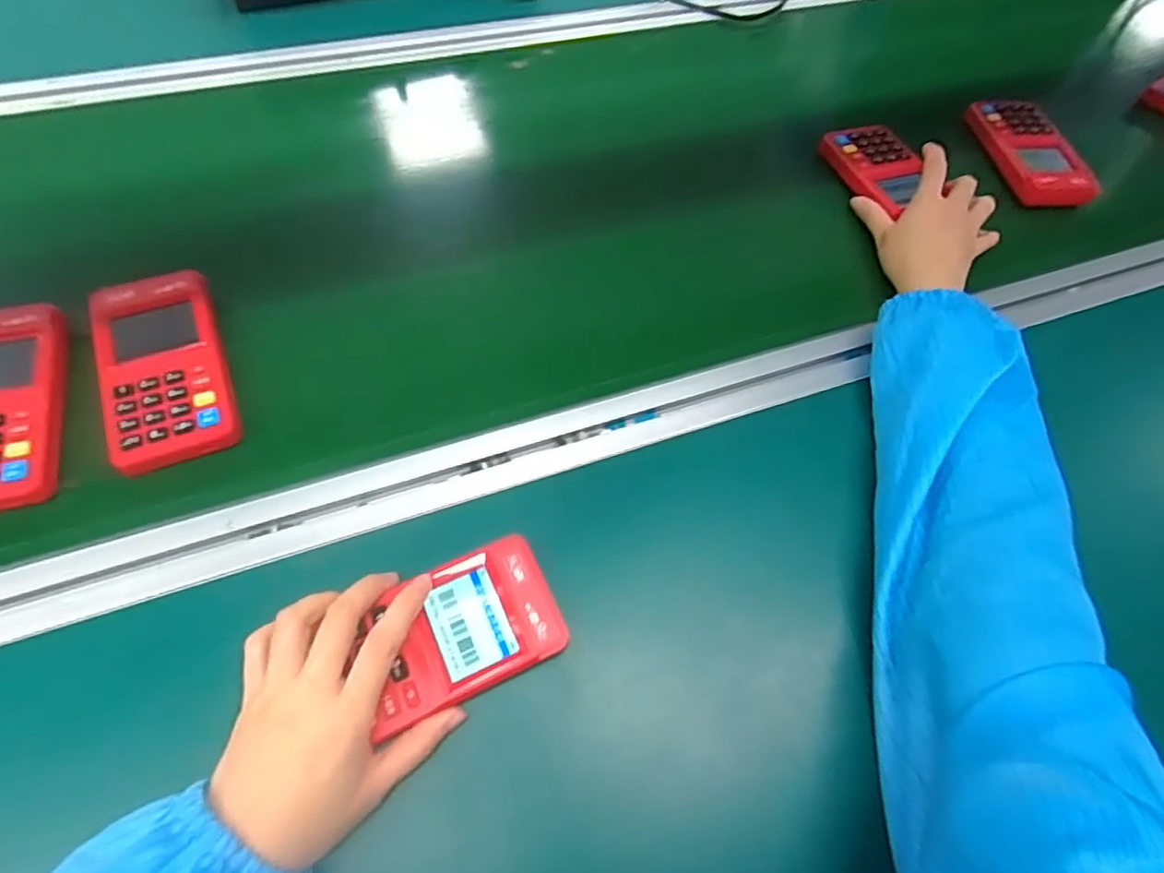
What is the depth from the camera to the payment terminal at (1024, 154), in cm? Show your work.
Opposite edges: (984, 100), (1072, 207)
Actual span parallel to the image plane ≈ 12.9 cm
Apparent span = sqrt((1072 - 984)^2 + (207 - 100)^2) = 139 px
Focal length ≈ 630 px
Distance from the camera = focal length * actual span / apparent span = 630 * 12.9 / 139 = 58.5 cm
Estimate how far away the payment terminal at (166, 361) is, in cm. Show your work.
Opposite edges: (138, 280), (180, 462)
Actual span parallel to the image plane ≈ 12.1 cm
Apparent span = sqrt((180 - 138)^2 + (462 - 280)^2) = 187 px
Distance from the camera = focal length * actual span / apparent span = 630 * 12.1 / 187 = 40.8 cm
